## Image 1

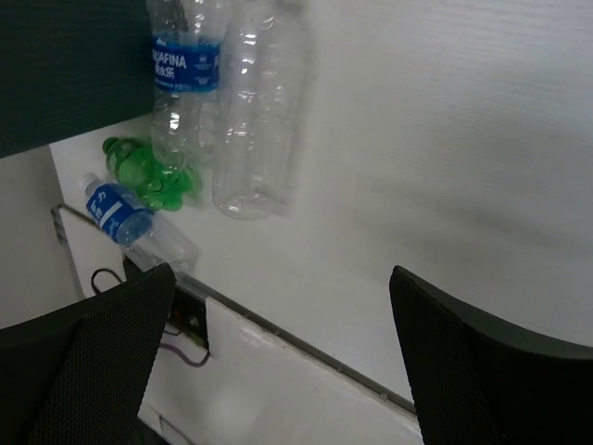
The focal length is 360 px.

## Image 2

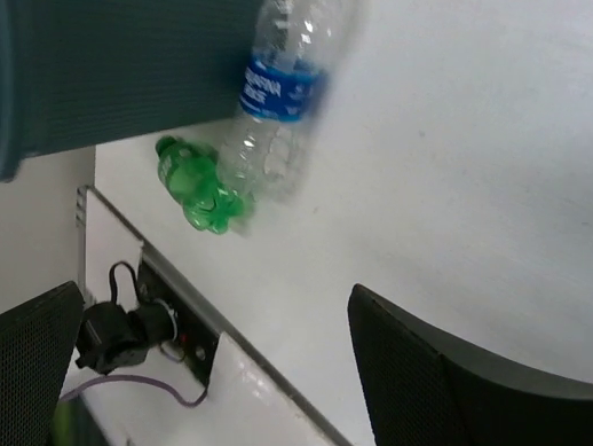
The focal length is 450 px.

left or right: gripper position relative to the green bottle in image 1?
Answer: right
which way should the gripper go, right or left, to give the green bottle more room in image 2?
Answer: right
